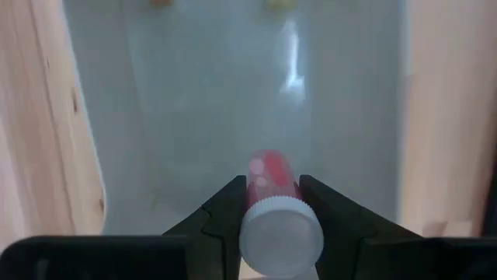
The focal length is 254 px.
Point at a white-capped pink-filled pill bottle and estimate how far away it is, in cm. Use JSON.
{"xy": [273, 213], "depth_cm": 7.0}
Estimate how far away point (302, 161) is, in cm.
18.0
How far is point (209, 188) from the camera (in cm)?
18.0
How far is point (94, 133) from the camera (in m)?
0.170
